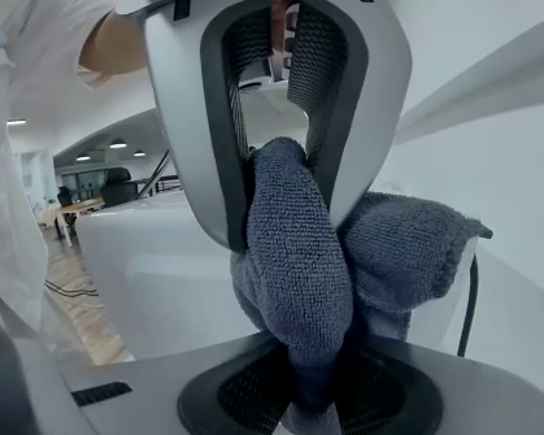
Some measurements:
What's the camera depth reading for the spot at (209, 221)? Reply in plain English.
Answer: It's 8.8 cm away.
Looking at this photo, what's the depth of the cloth at pixel (300, 275)? Reply in plain English.
Answer: It's 6.0 cm away.
closest to cam between the spot at (318, 235) and the spot at (458, 156)? Reply in plain English.
Answer: Pretty sure it's the spot at (318, 235).
Depth reading at the spot at (412, 95)? Reply in plain English.
Answer: I'd say 100.7 cm.
From where the camera is, is the spot at (483, 124) the more distant one compared to the spot at (262, 198)?
Answer: Yes.
At what distance from the camera does the spot at (365, 178) appear? Reply in plain English.
Answer: Around 8.3 cm.
need distance the cloth at pixel (300, 275) to the spot at (412, 95)
Reply in plain English.
Answer: Straight line: 157.6 cm.
